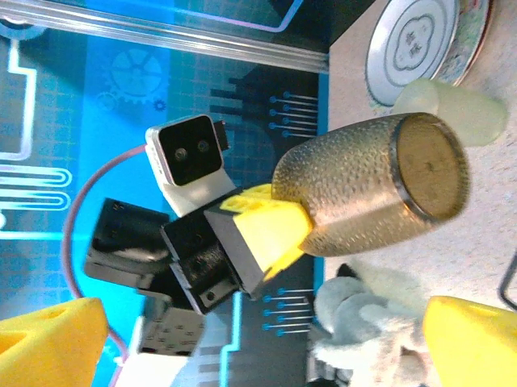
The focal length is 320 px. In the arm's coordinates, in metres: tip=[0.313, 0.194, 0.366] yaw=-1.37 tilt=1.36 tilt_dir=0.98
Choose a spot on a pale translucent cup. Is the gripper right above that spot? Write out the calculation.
Pale translucent cup: at (452, 109)
Where the gripper would land: right of the picture
Offset right in the picture ≈ -0.134 m
Offset up in the picture ≈ 0.201 m
Picture right, in the arm's axes = (cos(yaw), sin(yaw)) = (cos(-1.37), sin(-1.37)) = (0.199, -0.980)
Picture up, in the arm's axes = (-sin(yaw), cos(yaw)) = (0.980, 0.199)
Move = offset right * picture right + offset up * picture up = -0.134 * (0.199, -0.980) + 0.201 * (0.980, 0.199) = (0.170, 0.171) m
New position = tip + move = (0.313, 0.194) + (0.170, 0.171) = (0.483, 0.365) m
Distance to move = sqrt(0.170^2 + 0.171^2) = 0.241 m
Lined up (within 0.02 m)? 0.241 >= 0.02, so no
